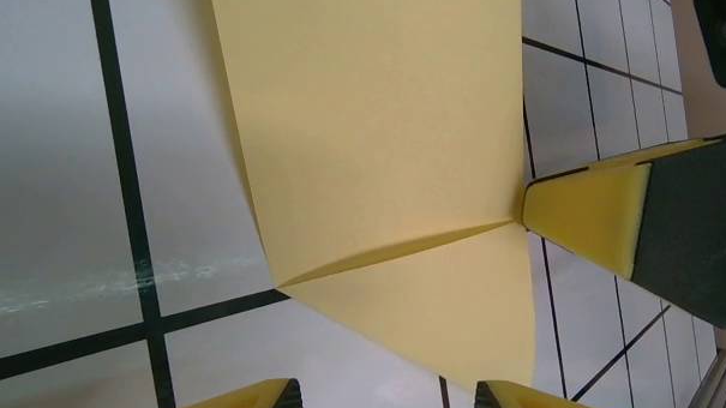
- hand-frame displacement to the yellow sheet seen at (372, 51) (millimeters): 5 left / 57 up / 81 forward
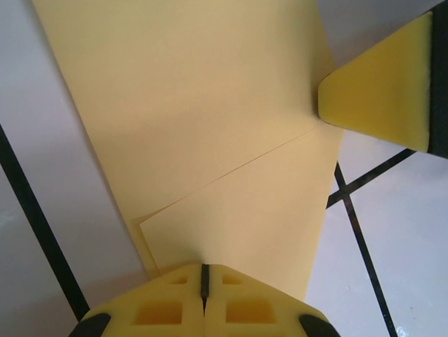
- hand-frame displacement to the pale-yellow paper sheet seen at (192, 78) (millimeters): 4 left / 55 up / 30 forward
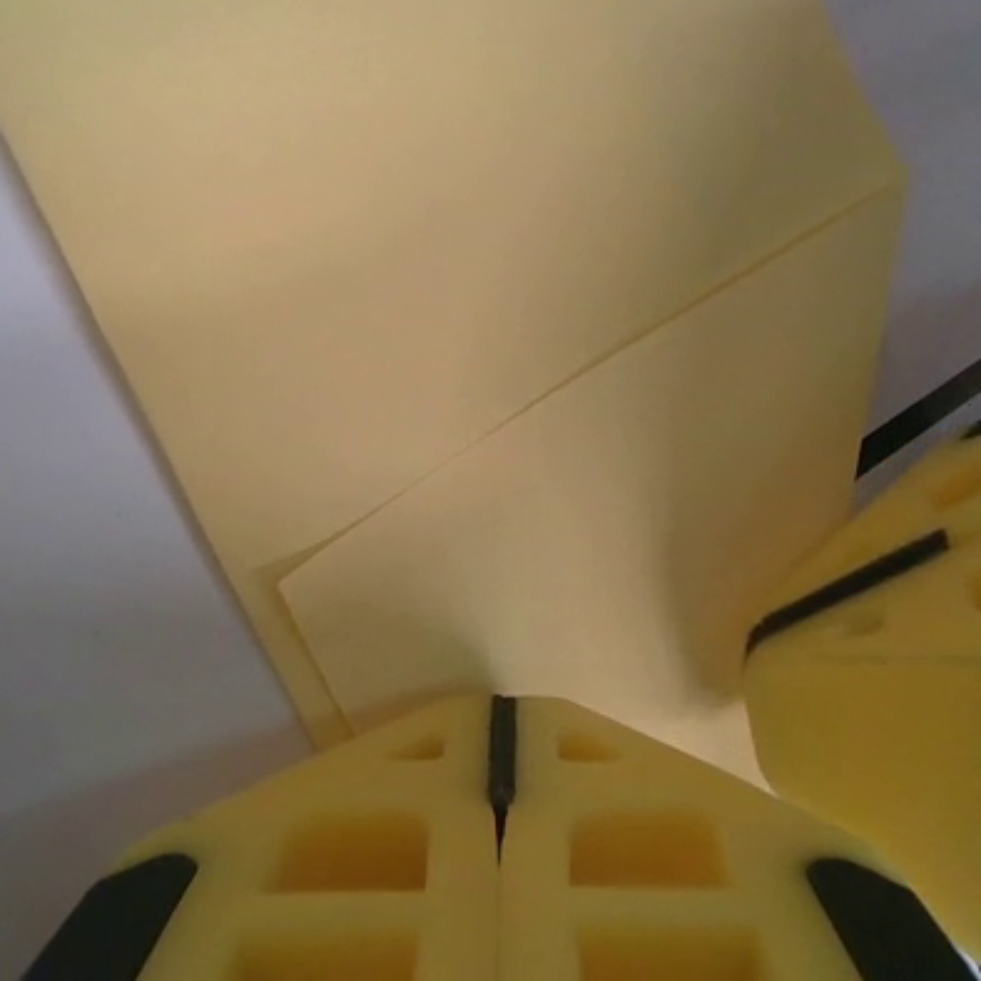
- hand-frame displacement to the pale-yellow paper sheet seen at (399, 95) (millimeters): 10 left / 55 up / 31 forward
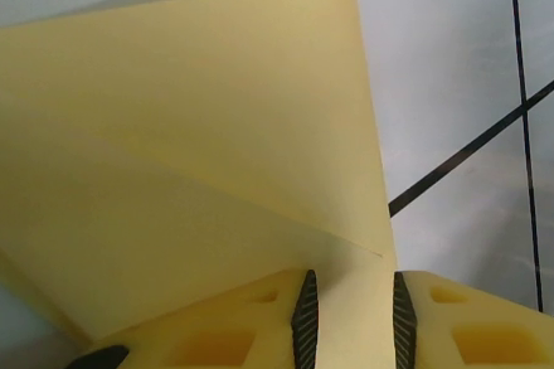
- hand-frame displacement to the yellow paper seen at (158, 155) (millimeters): 30 left / 33 up / 5 back
